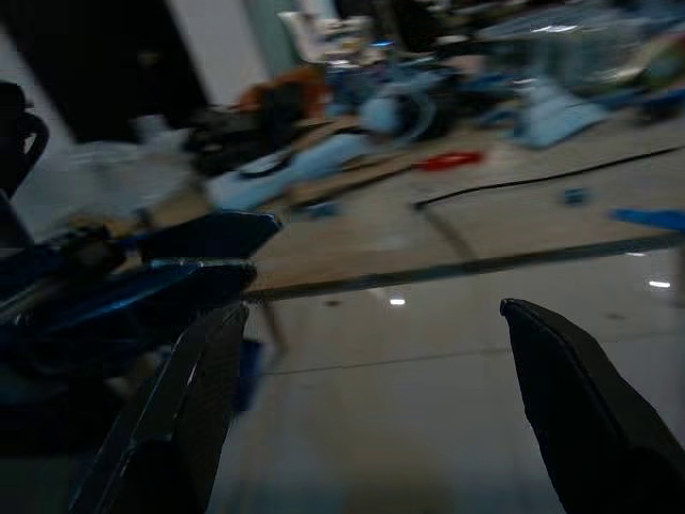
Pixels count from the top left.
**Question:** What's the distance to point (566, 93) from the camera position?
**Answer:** 44.0 cm or so.

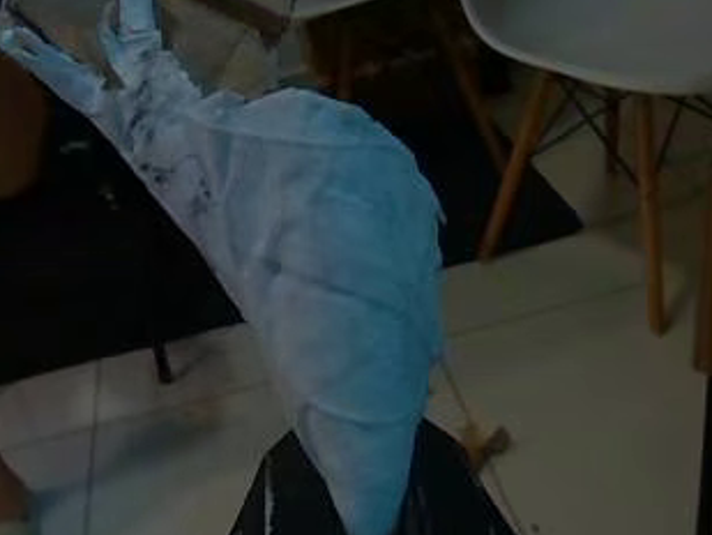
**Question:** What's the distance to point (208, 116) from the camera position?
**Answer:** 10.1 cm or so.

